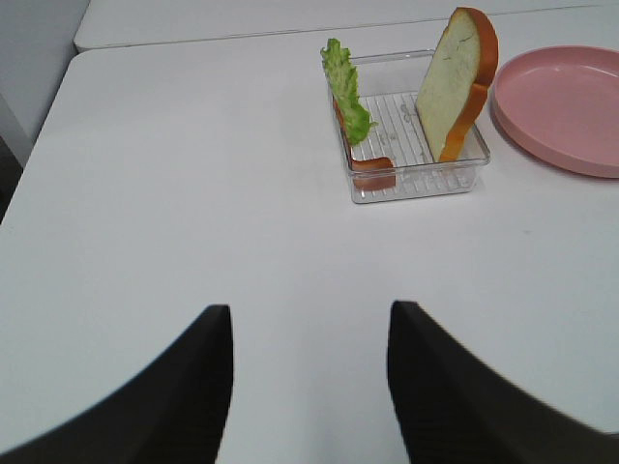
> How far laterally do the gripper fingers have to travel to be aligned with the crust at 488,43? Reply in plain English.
In the left-right direction, the crust at 488,43 is displaced from the claw by 16.2 centimetres right.
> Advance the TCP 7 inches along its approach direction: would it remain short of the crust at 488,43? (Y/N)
Y
